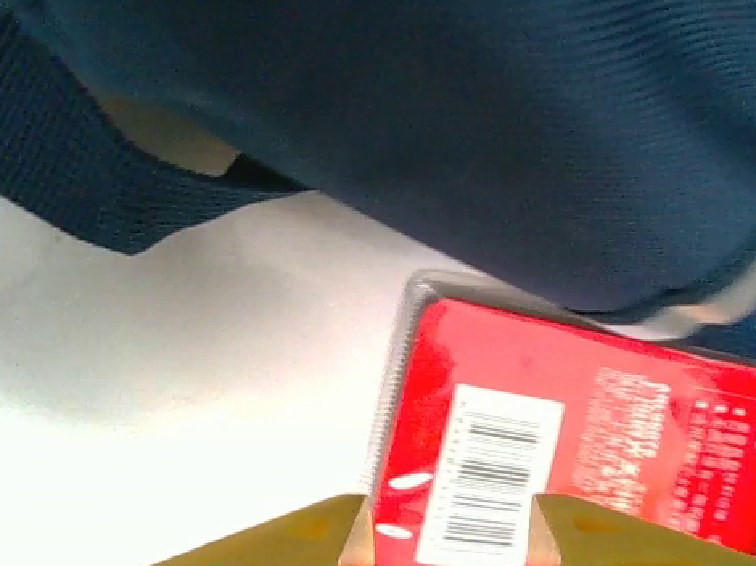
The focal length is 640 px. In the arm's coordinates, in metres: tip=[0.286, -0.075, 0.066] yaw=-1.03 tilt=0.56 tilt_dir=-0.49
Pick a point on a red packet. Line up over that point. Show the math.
Red packet: pixel (616, 454)
Spot straight below the gripper: (347, 424)
Offset right in the image ≈ 0.066 m
Offset up in the image ≈ -0.017 m
Image right, in the arm's axes = (cos(yaw), sin(yaw)) = (cos(-1.03), sin(-1.03)) = (0.515, -0.857)
Image up, in the arm's axes = (-sin(yaw), cos(yaw)) = (0.857, 0.515)
Move = offset right × image right + offset up × image up = 0.066 × (0.515, -0.857) + (-0.017) × (0.857, 0.515) = (0.019, -0.065) m
New position = tip + move = (0.286, -0.075) + (0.019, -0.065) = (0.305, -0.140) m
Length of the move = √(0.019² + (-0.065)²) = 0.068 m
Lined up before the move (within 0.02 m)? 0.068 ≥ 0.02, so no
